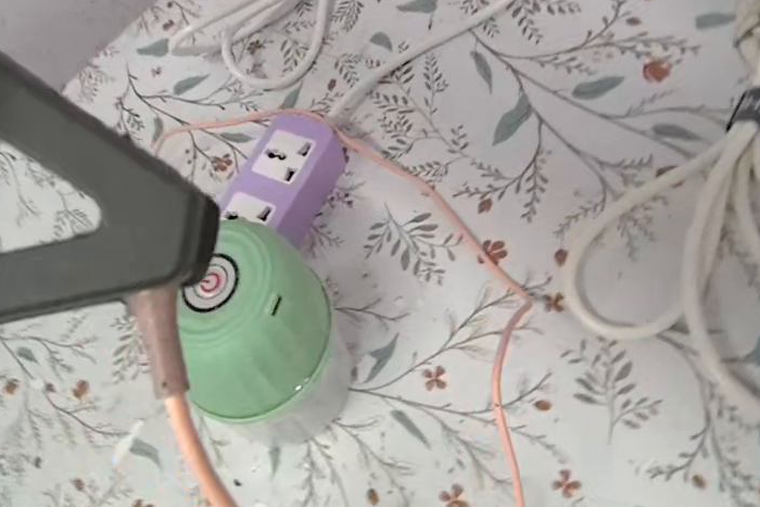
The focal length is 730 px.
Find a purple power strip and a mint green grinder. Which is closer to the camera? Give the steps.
Purple power strip: at (281, 179), depth ~ 46.6 cm
Mint green grinder: at (260, 334), depth ~ 32.8 cm
Comparison: 32.8 < 46.6
Answer: mint green grinder
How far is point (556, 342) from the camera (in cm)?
39.2
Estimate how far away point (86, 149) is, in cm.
11.8
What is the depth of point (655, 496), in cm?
34.3
